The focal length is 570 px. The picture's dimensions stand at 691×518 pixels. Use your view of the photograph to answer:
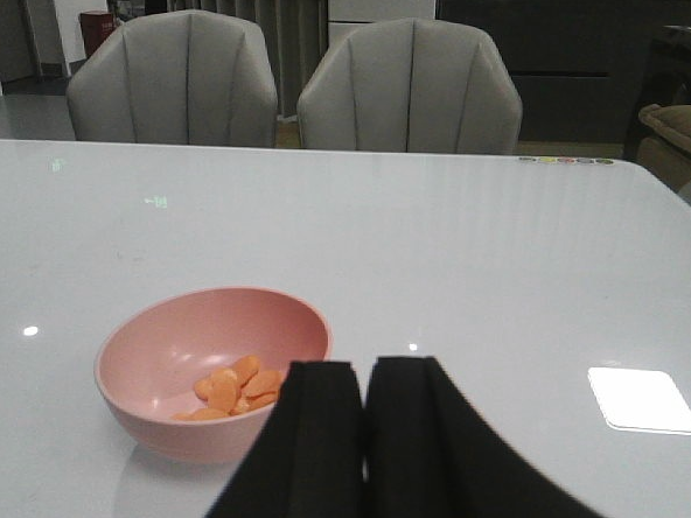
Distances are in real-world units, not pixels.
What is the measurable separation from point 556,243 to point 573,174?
0.24 meters

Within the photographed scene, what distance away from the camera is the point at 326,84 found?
1.24 meters

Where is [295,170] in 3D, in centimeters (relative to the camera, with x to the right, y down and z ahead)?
(-7.1, -12.6, 81.7)

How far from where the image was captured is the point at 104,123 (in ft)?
4.36

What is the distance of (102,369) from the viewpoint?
0.33m

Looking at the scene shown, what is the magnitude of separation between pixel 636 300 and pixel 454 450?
489mm

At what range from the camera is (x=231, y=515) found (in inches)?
2.86

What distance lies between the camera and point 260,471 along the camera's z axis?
8.1 centimetres

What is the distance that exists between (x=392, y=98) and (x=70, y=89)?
0.72 meters

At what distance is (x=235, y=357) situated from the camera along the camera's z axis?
0.41m

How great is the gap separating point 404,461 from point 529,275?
1.596ft

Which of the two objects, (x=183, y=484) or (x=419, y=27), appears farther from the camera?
(x=419, y=27)

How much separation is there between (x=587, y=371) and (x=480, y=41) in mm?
1011

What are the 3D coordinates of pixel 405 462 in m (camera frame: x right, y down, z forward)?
(0.009, 0.031, 0.088)

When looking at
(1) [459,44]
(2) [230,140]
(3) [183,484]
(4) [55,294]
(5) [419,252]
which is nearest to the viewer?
(3) [183,484]

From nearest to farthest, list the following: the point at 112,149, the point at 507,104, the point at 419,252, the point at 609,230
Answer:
1. the point at 419,252
2. the point at 609,230
3. the point at 112,149
4. the point at 507,104

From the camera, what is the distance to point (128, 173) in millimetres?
797

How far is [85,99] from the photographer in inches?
50.97

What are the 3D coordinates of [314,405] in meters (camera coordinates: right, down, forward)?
(-0.005, 0.025, 0.098)

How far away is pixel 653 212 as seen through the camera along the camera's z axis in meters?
0.69

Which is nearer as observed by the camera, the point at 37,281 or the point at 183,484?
the point at 183,484

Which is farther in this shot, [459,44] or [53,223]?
[459,44]

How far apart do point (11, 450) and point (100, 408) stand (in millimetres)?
53
